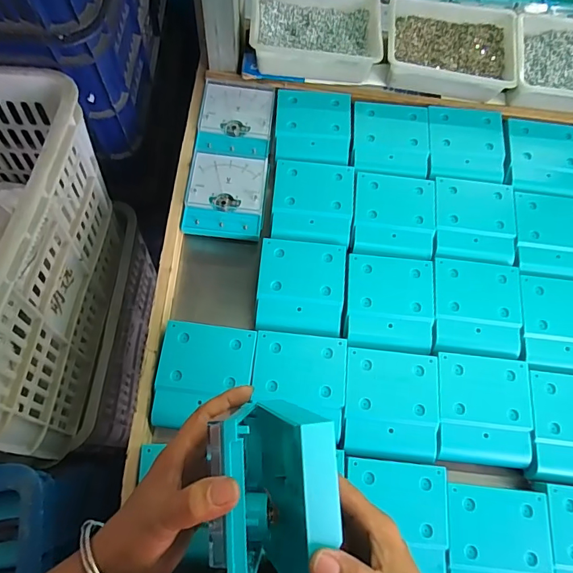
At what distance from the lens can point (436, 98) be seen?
2.037 ft

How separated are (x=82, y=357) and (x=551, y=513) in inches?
24.08

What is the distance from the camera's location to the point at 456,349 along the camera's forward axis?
503 mm

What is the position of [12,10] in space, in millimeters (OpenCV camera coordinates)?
(-279, -280, 432)

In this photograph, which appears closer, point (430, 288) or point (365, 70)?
point (430, 288)

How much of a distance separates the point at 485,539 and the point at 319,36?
24.88 inches

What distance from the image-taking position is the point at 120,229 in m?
0.731

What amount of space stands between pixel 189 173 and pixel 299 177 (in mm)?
142

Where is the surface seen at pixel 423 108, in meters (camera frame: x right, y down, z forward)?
(0.188, -0.244, 0.604)

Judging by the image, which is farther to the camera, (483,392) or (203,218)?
(203,218)

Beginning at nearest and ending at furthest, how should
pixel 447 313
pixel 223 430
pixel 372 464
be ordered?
pixel 223 430
pixel 372 464
pixel 447 313

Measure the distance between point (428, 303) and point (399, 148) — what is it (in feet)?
0.707

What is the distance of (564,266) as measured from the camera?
1.780 ft

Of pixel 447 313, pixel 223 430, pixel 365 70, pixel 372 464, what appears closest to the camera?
pixel 223 430

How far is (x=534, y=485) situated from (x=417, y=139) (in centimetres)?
43.5

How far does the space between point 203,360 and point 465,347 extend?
29.8cm

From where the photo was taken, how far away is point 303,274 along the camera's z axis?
51.7cm

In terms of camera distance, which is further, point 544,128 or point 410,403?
point 544,128

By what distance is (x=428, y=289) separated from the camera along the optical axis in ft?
1.704

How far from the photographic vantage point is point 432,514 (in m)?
0.440

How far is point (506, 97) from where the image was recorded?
611mm

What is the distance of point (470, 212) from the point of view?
0.556m

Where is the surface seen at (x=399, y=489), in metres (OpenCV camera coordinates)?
(0.115, 0.206, 0.446)
